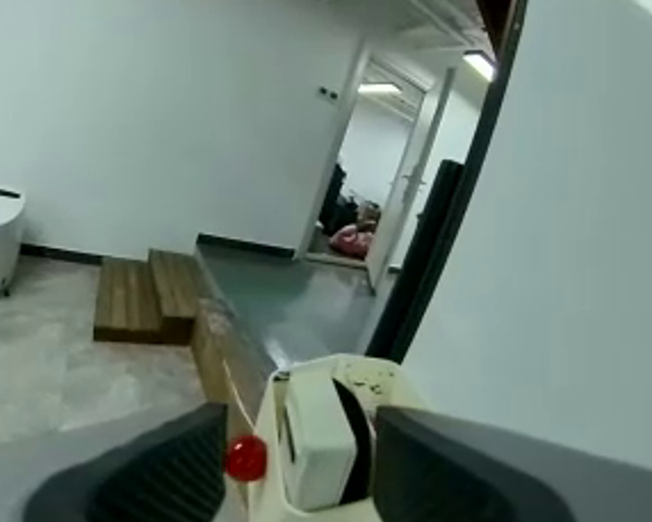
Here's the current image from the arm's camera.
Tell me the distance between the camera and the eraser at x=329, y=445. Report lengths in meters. 0.16 metres.
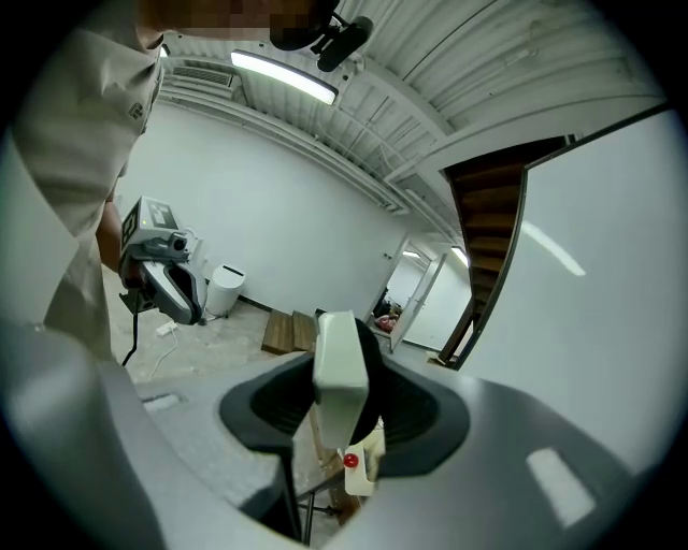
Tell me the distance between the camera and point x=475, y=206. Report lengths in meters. 1.43 metres.
